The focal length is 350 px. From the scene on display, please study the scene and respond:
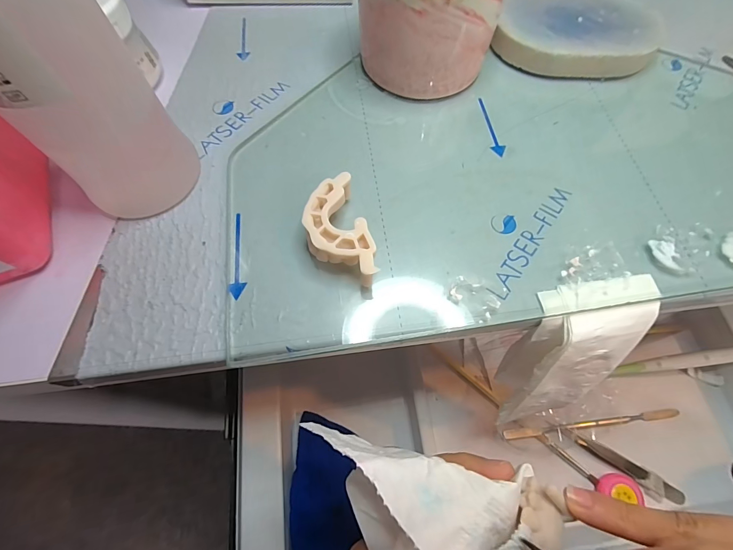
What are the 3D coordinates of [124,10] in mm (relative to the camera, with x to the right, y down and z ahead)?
(-141, -154, 205)

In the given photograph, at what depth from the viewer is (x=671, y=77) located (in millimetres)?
234

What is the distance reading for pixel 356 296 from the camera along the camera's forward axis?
0.17 meters

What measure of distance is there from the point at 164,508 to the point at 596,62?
1.14 metres

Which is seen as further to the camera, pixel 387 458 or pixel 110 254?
pixel 110 254

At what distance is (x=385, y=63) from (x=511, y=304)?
0.509 ft

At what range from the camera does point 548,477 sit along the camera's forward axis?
29.6 cm

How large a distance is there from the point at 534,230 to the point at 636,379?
0.24 metres

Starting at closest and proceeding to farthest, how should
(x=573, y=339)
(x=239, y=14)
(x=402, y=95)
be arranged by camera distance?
(x=573, y=339), (x=402, y=95), (x=239, y=14)

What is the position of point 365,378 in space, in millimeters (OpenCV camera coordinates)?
(-1, 93, 316)

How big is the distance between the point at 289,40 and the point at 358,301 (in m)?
0.21

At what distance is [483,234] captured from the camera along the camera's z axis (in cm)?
18.3

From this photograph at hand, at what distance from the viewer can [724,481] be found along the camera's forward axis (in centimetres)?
29.2

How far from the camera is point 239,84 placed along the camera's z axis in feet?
0.77

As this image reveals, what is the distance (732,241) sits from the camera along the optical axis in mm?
176

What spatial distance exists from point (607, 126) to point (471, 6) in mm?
111

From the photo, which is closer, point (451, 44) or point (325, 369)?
point (451, 44)

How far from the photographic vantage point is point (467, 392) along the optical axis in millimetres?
317

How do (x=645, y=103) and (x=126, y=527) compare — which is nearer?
(x=645, y=103)

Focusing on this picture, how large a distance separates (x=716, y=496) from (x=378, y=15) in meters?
0.43

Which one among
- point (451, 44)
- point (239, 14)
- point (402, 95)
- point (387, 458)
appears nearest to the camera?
point (387, 458)

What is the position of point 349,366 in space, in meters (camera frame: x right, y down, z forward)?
(-0.015, 0.081, 0.315)

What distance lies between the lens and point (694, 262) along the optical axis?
174mm
